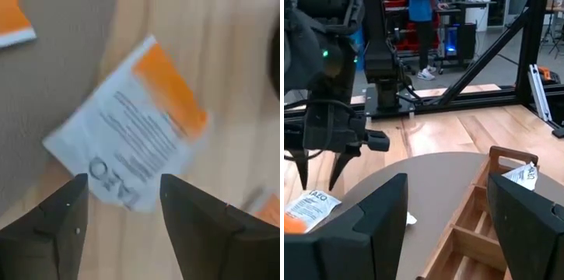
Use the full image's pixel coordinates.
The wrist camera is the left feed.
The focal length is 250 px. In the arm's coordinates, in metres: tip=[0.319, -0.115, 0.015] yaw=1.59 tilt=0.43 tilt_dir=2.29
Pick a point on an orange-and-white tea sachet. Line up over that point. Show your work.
Orange-and-white tea sachet: pixel (128, 152)
Going straight down, the gripper lands at: (108, 173)
Offset right in the image: about 0.012 m
Offset up in the image: about 0.011 m
Image right, in the arm's axes = (cos(yaw), sin(yaw)) = (cos(1.59), sin(1.59)) = (-0.019, 1.000)
Image up, in the arm's axes = (-sin(yaw), cos(yaw)) = (-1.000, -0.019)
Move = offset right * image right + offset up * image up = 0.012 * (-0.019, 1.000) + 0.011 * (-1.000, -0.019) = (-0.011, 0.012) m
Goal = tip + move = (0.319, -0.115) + (-0.011, 0.012) = (0.308, -0.103) m
Distance to move = sqrt((-0.011)^2 + 0.012^2) = 0.016 m
Lined up before moving (within 0.02 m)? 0.016 < 0.02, so yes
